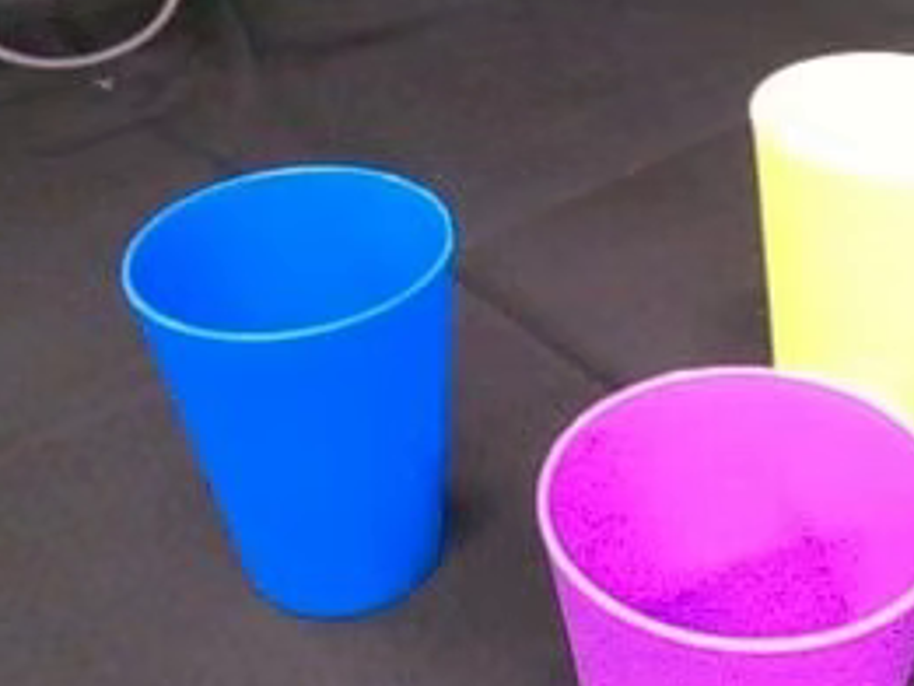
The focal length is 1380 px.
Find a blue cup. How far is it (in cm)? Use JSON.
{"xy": [288, 288], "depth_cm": 30.5}
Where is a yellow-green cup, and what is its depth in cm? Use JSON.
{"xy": [901, 264], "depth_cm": 30.3}
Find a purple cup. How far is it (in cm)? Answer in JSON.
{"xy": [747, 526], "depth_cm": 24.9}
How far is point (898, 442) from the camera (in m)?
0.224
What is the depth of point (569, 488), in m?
0.221
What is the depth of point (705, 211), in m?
0.440
